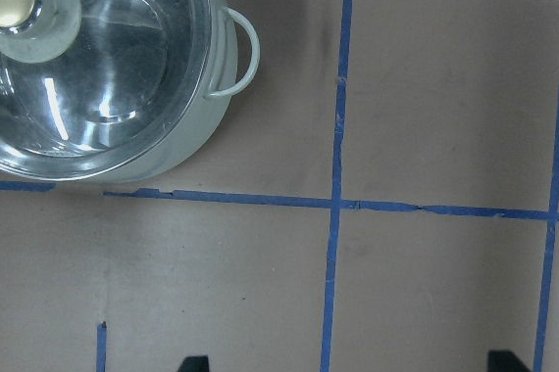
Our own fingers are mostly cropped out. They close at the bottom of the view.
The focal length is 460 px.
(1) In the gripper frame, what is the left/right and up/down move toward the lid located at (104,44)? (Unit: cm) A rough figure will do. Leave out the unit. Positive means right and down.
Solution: -19, -16
